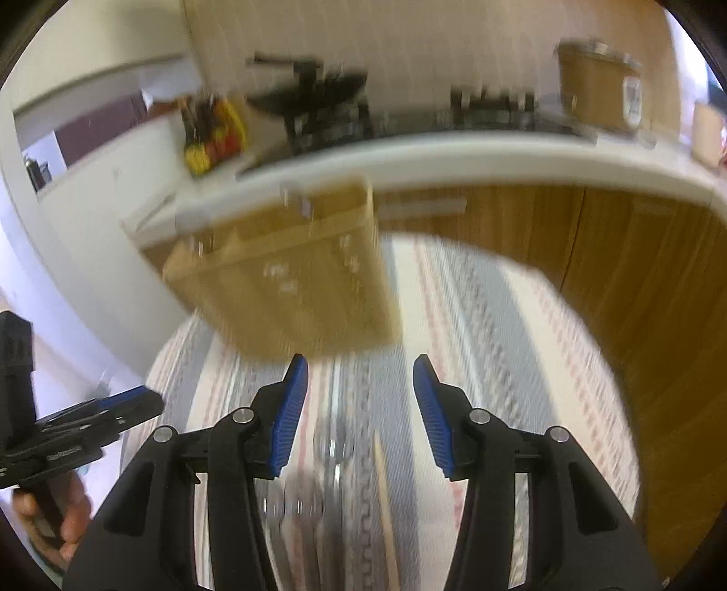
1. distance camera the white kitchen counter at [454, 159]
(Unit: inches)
approx. 13.6 inches
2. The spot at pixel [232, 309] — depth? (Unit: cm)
approx. 22.6 centimetres
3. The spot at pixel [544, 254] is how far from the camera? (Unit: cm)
approx. 44.8 centimetres
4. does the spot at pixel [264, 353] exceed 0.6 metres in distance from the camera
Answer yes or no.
no
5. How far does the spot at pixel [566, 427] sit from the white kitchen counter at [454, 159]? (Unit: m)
approx. 0.352 metres
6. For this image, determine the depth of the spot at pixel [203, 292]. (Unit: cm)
approx. 21.0 centimetres
